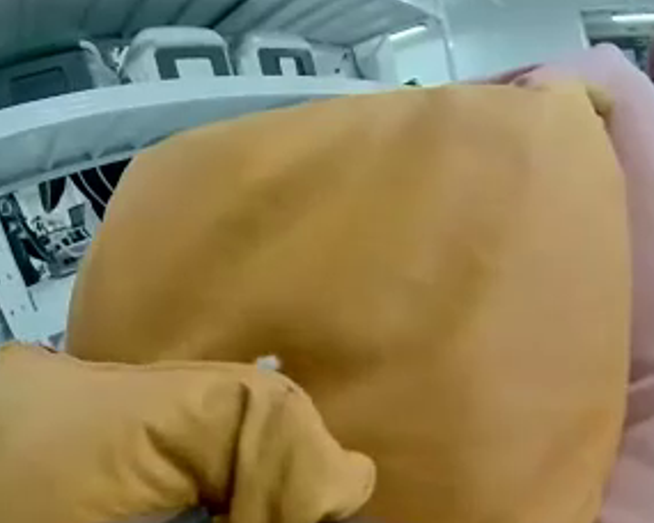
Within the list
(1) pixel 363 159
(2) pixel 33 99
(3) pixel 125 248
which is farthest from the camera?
(2) pixel 33 99

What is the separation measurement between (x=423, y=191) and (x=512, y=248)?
5.5 centimetres

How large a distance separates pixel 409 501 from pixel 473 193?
0.15 m

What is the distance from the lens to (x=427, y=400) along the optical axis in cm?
14.8

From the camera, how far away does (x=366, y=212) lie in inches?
7.90

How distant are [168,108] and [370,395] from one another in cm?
78.6

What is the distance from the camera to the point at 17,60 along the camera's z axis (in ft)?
1.75

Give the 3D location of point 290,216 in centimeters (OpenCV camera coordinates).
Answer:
(-2.2, -2.8, 21.7)

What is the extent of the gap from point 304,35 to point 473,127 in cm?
172.6

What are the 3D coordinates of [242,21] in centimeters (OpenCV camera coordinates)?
(-28.7, -96.5, 127.0)

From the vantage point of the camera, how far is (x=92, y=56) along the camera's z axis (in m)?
0.64

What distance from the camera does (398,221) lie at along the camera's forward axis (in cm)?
19.1

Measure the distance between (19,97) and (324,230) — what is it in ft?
2.59

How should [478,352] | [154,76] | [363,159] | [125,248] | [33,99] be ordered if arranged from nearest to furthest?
[478,352] < [363,159] < [125,248] < [33,99] < [154,76]

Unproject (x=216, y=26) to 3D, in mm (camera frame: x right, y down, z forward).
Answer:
(-378, -937, 1234)

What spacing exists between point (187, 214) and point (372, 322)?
0.16 meters

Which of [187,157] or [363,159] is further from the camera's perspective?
[187,157]

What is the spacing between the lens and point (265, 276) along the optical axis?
20.7 centimetres

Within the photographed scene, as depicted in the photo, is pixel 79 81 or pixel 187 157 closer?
pixel 187 157

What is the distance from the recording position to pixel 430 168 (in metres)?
0.20

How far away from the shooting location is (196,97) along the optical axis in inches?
27.56

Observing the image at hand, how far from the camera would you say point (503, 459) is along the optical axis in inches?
5.02

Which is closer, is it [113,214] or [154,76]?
[113,214]
